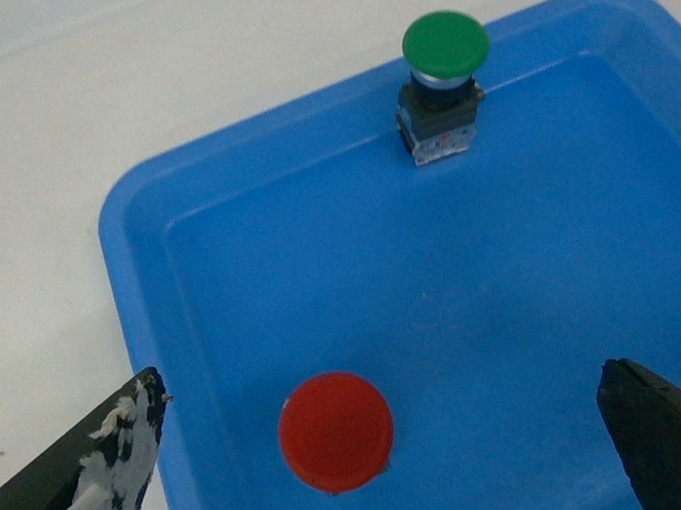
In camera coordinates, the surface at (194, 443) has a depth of 22 centimetres.
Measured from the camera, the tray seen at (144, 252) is 27 centimetres away.
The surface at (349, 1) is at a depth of 36 centimetres.
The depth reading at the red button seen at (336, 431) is 17 centimetres.
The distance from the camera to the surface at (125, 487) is 8 centimetres.
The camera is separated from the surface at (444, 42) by 23 centimetres.
